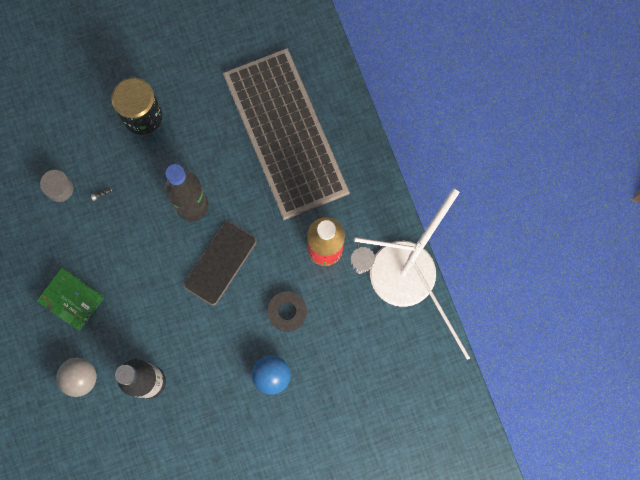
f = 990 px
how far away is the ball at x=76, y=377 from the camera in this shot 1.68 meters
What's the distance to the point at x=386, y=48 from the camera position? 2.85 meters
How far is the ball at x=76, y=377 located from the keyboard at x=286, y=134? 0.57 meters
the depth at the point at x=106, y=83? 1.85 meters
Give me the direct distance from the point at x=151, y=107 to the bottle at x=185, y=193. 0.19 meters
